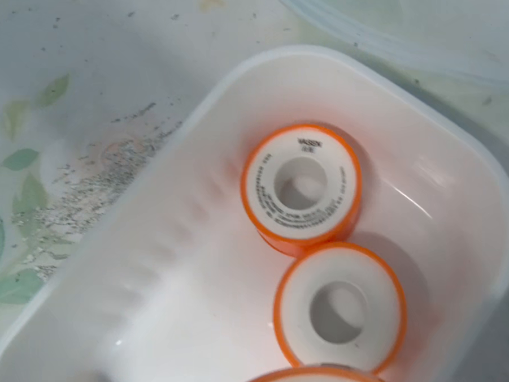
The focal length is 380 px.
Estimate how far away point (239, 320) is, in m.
0.232
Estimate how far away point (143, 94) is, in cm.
28.5
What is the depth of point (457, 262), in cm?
22.9
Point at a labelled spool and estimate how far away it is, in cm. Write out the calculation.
Position in the image: (303, 168)
Edge pixels: (245, 210), (359, 165)
Size in pixels = sqrt((359 - 245)**2 + (210 - 165)**2) = 123 px
Actual size ~ 7.0 cm
Depth = focal length * actual size / size in pixels = 380 * 7.0 / 123 = 21.6 cm
